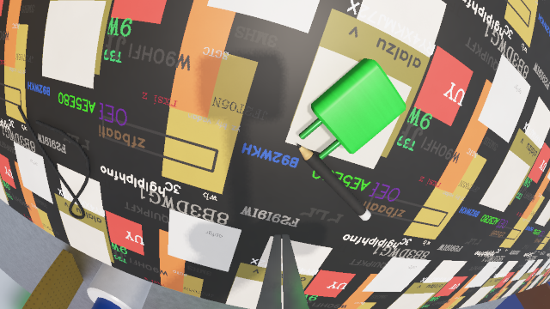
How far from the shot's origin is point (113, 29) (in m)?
0.124

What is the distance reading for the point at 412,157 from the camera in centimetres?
16.5

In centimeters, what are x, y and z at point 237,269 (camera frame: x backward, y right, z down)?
(-21.7, -3.7, 11.3)

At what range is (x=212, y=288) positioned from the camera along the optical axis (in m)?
0.235

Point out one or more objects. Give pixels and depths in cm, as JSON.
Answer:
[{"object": "pen", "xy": [334, 182], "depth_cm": 16.4}, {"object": "charger", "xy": [357, 107], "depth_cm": 12.9}]

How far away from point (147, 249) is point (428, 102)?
11.17 inches

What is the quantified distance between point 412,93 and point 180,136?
0.535ft

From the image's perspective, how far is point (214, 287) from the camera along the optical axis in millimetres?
234

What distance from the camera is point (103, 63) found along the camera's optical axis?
0.134 meters

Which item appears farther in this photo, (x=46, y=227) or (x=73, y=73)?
(x=46, y=227)

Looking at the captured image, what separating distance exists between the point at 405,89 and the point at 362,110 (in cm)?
4.5

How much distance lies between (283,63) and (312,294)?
24.0 cm

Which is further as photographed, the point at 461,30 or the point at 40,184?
the point at 40,184

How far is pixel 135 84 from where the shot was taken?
141mm

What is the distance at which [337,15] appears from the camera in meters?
0.125

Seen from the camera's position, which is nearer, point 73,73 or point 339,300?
point 73,73

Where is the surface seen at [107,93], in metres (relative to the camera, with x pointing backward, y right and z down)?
(-0.143, -0.122, -0.044)

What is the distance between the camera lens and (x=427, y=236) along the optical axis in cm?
20.3
